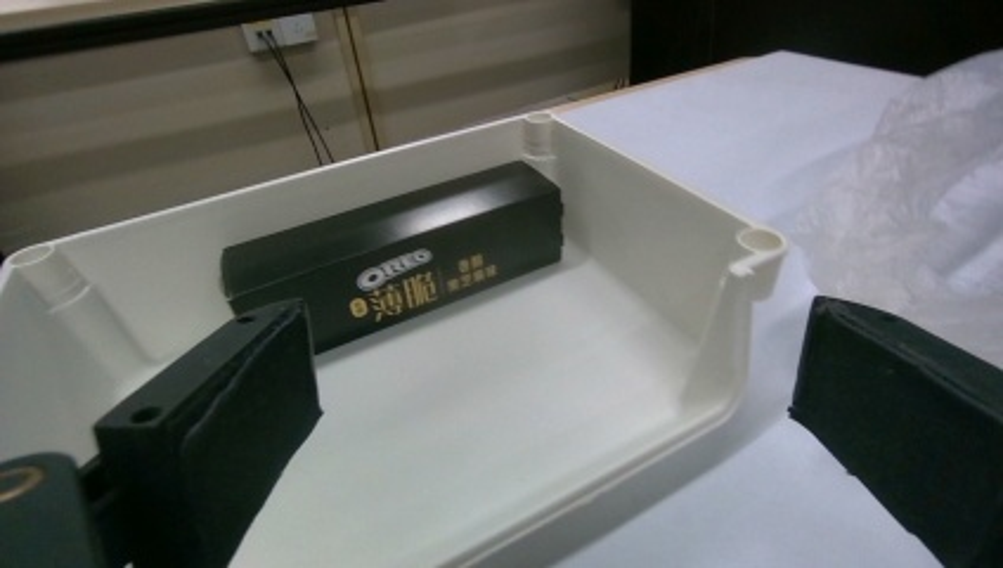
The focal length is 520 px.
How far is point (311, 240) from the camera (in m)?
0.278
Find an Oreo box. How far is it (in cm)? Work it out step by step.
Location: (384, 261)
Edges: (235, 311), (561, 212)
Apparent span = sqrt((561 - 235)^2 + (311 - 212)^2) = 341 px
True span: about 18.4 cm
Distance = focal length * true span / apparent span = 520 * 18.4 / 341 = 28.1 cm
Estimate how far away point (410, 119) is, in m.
1.594
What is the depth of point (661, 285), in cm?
27.3
